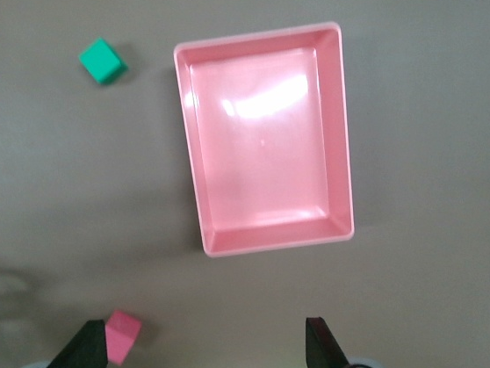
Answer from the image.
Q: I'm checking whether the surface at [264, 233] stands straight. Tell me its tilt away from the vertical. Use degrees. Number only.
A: 4
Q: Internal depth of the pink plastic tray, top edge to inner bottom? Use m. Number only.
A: 0.095
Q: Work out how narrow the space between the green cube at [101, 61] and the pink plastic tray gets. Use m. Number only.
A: 0.090
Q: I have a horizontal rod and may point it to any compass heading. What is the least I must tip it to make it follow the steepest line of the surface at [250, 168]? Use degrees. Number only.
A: 1
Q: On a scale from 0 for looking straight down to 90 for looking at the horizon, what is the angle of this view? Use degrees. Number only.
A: 10
